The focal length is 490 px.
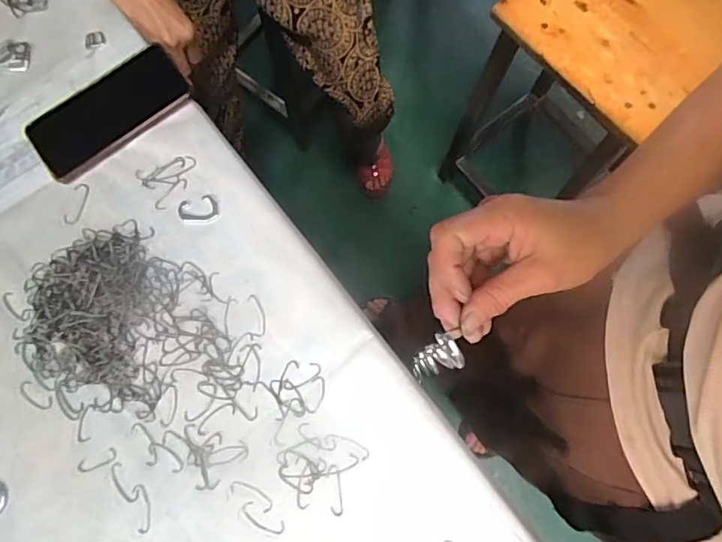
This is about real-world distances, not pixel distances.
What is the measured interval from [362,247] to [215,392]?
36.44 inches

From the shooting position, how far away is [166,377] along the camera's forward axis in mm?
452

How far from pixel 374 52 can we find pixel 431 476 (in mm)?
682

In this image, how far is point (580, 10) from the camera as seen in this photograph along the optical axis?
720 mm

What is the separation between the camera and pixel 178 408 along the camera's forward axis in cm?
44.6

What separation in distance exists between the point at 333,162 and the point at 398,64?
345 mm

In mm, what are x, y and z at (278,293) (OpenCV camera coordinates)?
(-78, 22, 466)

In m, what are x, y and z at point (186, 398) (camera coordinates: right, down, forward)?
(-0.159, 0.117, 0.448)

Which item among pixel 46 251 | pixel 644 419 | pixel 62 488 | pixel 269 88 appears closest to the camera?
pixel 644 419

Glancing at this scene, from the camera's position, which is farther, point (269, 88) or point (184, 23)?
point (269, 88)

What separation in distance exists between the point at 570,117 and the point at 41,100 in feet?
3.816

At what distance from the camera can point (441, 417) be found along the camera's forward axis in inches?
17.09

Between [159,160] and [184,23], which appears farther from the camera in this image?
[184,23]

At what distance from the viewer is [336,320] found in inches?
18.09

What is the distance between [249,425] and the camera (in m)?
0.441

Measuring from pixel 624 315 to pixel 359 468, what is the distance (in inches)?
9.82

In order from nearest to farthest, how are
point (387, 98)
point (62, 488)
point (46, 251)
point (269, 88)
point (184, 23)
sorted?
1. point (62, 488)
2. point (46, 251)
3. point (184, 23)
4. point (387, 98)
5. point (269, 88)

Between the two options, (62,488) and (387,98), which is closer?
(62,488)

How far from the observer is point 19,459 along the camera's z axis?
0.440 m

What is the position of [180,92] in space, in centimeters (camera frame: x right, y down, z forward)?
(-18.7, -18.5, 50.9)

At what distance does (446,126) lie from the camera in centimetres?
138.4

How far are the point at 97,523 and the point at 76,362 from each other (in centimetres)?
14.1

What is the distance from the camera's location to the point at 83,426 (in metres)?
0.443
